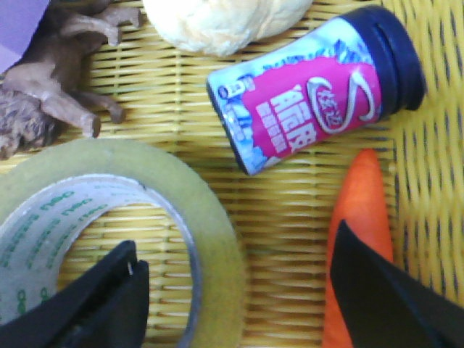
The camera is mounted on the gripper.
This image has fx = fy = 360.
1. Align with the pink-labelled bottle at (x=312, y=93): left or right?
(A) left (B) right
B
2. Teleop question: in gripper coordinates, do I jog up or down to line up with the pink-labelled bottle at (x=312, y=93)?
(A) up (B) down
A
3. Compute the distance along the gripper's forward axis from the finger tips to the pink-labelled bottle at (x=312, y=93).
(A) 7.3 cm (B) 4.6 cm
B
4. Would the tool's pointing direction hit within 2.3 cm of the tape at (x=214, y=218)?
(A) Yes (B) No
A
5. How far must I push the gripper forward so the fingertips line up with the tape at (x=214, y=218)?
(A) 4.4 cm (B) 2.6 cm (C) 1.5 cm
C
